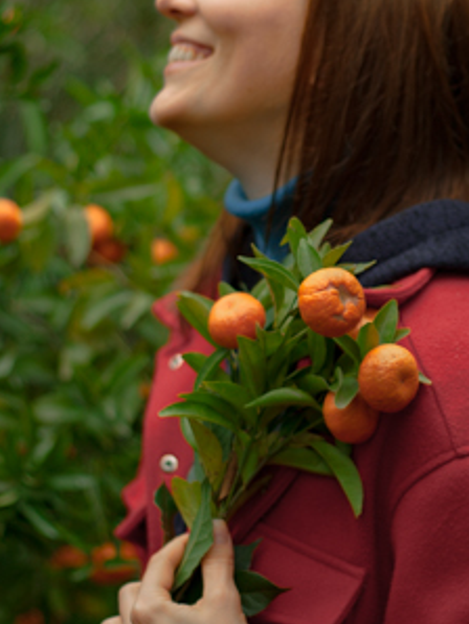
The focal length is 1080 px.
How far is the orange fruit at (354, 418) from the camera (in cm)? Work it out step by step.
Endpoints: (322, 415), (378, 415)
Actual span: about 4.9 cm
Span in the image = 378 - 322 = 56 px
Depth = focal length * actual span / span in the image = 1080 * 4.9 / 56 = 94.5 cm
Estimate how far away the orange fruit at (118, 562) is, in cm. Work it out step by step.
Endpoints: (91, 562), (139, 562)
Actual span: about 7.5 cm
Span in the image = 139 - 91 = 48 px
Depth = focal length * actual span / span in the image = 1080 * 7.5 / 48 = 168.8 cm
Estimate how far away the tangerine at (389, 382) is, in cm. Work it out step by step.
Endpoints: (389, 343), (389, 413)
Actual span: about 5.9 cm
Span in the image = 413 - 343 = 70 px
Depth = focal length * actual span / span in the image = 1080 * 5.9 / 70 = 91.0 cm
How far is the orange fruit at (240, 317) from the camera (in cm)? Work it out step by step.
Endpoints: (207, 320), (265, 320)
Actual span: about 5.3 cm
Span in the image = 265 - 207 = 58 px
Depth = focal length * actual span / span in the image = 1080 * 5.3 / 58 = 98.7 cm
